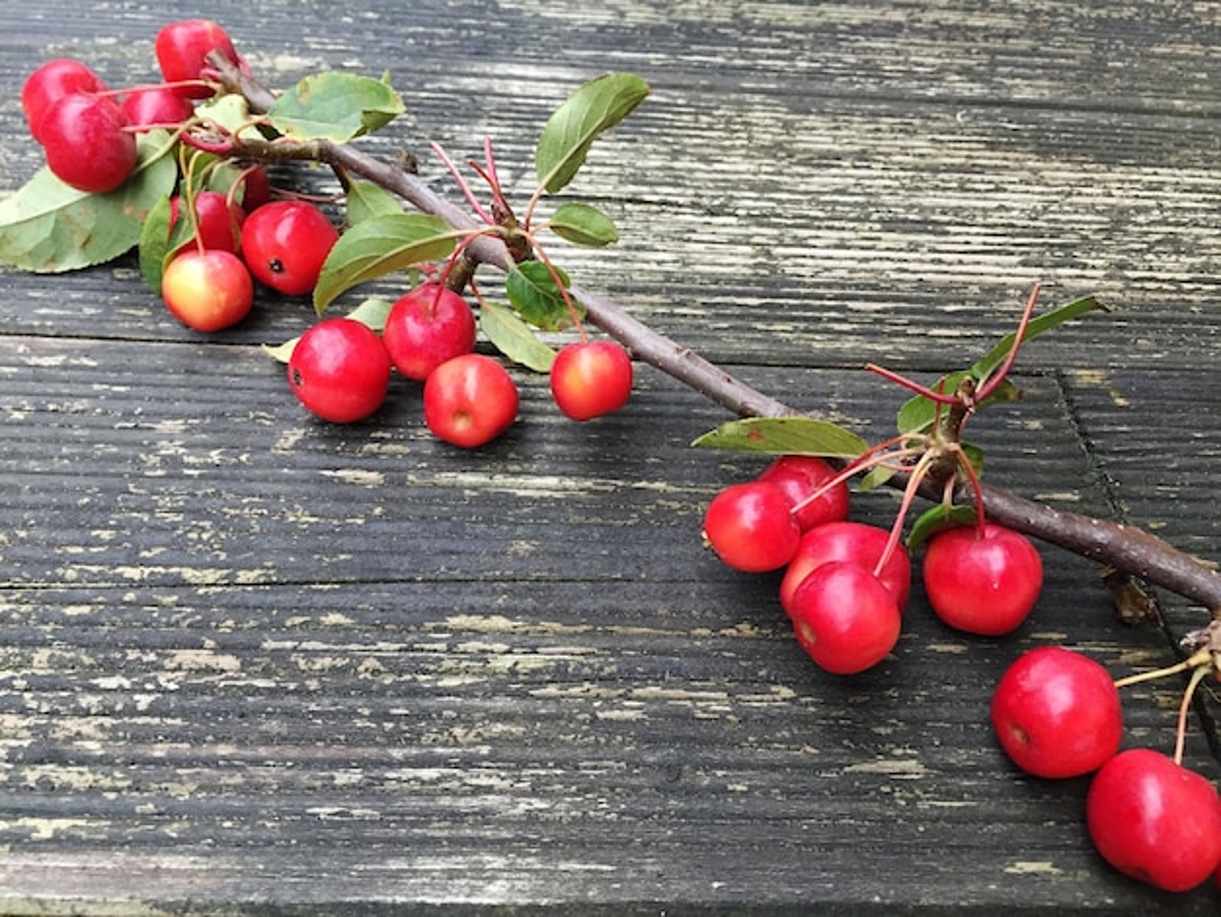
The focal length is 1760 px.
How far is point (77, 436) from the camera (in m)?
0.400
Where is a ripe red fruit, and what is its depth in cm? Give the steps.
Pixel: (1058, 713)
Endpoints: (1011, 666), (1104, 761)
Span in the image = √((1104 - 1011)² + (761 - 666)²) = 133 px
Real span ≈ 2.6 cm
Distance from the camera = focal length · real span / span in the image = 1760 · 2.6 / 133 = 34.4 cm
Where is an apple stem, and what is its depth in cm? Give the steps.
Pixel: (861, 467)
Endpoints: (792, 508), (909, 438)
Span in the image = √((909 - 792)² + (508 - 438)²) = 136 px
Real span ≈ 2.8 cm
Distance from the camera = focal length · real span / span in the image = 1760 · 2.8 / 136 = 36.2 cm
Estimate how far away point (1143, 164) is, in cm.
49.6
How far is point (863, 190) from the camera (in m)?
0.483
